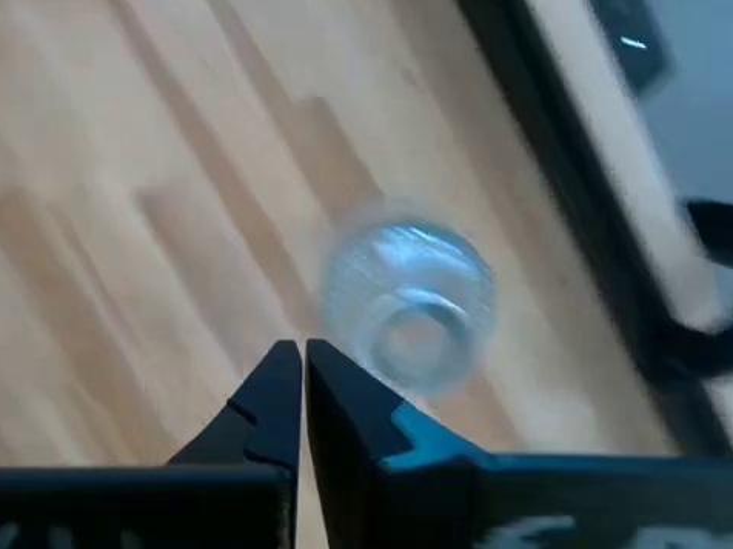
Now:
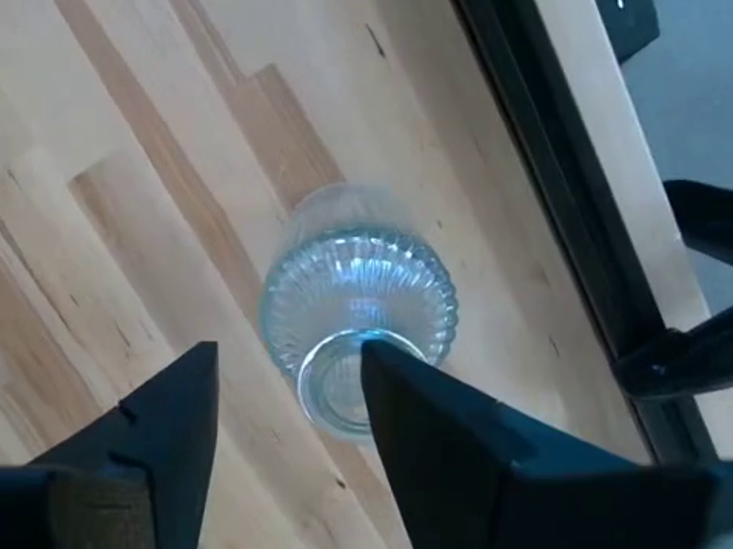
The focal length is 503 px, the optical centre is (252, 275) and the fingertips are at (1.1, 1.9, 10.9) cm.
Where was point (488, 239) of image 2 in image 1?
[514, 246]
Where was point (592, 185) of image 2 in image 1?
[604, 195]
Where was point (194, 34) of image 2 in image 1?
[248, 65]
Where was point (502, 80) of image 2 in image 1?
[520, 104]
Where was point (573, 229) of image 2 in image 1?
[592, 234]
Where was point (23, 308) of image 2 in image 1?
[87, 312]
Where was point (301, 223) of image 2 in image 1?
[342, 231]
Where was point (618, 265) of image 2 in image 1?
[632, 266]
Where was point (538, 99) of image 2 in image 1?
[552, 119]
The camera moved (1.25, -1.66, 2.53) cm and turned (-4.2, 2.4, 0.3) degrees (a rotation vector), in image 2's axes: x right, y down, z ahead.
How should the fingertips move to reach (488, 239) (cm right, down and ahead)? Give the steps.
In image 1: (514, 246)
Lens distortion: small
With the camera's turn undone = (514, 246) rotated by (4.2, -2.4, -0.3) degrees = (489, 208)
Parallax in y = 208 - 239 = -31 px
Pixels from centre = 208 - 275 = -67 px
Depth = (focal length × move down - pixels from centre × move ahead) / parallax = (503 × (-1.66) - (-67) × 2.53) / (-31) = (-834.98 - (-169.51)) / (-31) = -665.47 / (-31) = 21.5 cm
Right of the camera = (x - centre x) × depth / focal length = (488 - 252) × 21.5 / 503 = 10.1 cm
Down from the camera = (y - centre y) × depth / focal length = (239 - 275) × 21.5 / 503 = -1.5 cm
From the fingertips = (right, down, depth) - fingertips = (10.1, -1.5, 21.5) - (1.1, 1.9, 10.9) = (9.0, -3.4, 10.6) cm
Is that point where the fingertips would close? no
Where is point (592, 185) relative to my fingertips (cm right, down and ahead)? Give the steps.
In image 1: (604, 195)
Lens distortion: small
With the camera's turn undone = (604, 195) rotated by (4.2, -2.4, -0.3) degrees = (578, 158)
Parallax in y = 158 - 185 = -27 px
Pixels from centre = 158 - 275 = -117 px
Depth = (focal length × move down - pixels from centre × move ahead) / parallax = (503 × (-1.66) - (-117) × 2.53) / (-27) = (-834.98 - (-296.01)) / (-27) = -538.97 / (-27) = 20.0 cm
Right of the camera ≈ 13.7 cm
Down from the camera ≈ -3.6 cm
From the fingertips = (right, down, depth) - fingertips = (13.7, -3.6, 20.0) - (1.1, 1.9, 10.9) = (12.6, -5.5, 9.1) cm
Is that point where the fingertips would close? no
